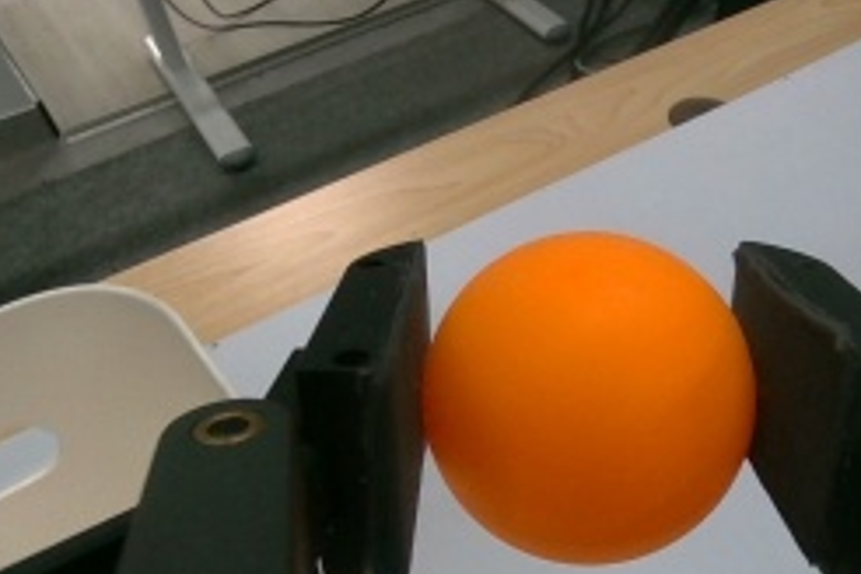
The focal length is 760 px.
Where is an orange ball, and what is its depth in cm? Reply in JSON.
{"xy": [586, 365], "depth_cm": 9.6}
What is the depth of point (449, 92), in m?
1.679
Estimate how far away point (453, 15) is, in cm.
188.2
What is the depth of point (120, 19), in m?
1.869
